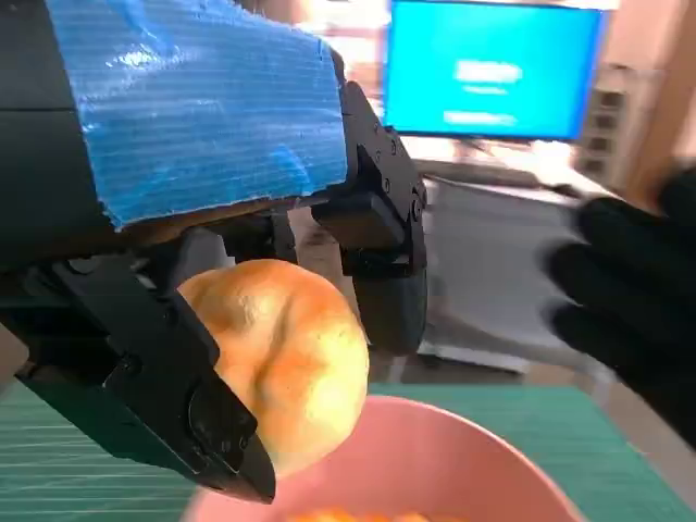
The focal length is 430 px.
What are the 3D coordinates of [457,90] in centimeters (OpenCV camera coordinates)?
(31.7, -49.6, 121.7)

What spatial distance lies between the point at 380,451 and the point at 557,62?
130.2 centimetres

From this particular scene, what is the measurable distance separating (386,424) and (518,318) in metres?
0.83

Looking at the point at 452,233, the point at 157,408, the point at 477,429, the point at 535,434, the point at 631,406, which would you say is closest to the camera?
the point at 157,408

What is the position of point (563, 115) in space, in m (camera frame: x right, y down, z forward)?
(0.662, -0.451, 1.290)

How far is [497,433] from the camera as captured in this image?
0.40m

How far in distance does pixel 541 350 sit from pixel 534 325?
0.287 ft

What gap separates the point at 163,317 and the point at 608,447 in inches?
17.72

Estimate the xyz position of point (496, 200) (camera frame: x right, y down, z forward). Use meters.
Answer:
(0.319, -0.134, 0.907)

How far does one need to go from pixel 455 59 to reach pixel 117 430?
1294 millimetres

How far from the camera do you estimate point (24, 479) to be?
0.32m

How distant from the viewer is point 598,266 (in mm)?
169

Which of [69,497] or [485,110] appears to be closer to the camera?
[69,497]

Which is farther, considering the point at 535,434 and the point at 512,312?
the point at 512,312

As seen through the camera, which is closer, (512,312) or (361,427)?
(361,427)

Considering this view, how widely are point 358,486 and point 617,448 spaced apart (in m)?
0.27

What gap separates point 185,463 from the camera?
3.37 inches

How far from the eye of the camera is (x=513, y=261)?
0.96m

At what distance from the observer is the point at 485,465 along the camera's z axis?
0.892 ft

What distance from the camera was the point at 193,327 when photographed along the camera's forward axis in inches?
3.52

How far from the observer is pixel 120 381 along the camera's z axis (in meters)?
0.07

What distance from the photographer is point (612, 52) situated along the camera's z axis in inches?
135.06

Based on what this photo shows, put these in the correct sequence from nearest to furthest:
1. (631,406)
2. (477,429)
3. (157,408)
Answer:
(157,408) < (477,429) < (631,406)
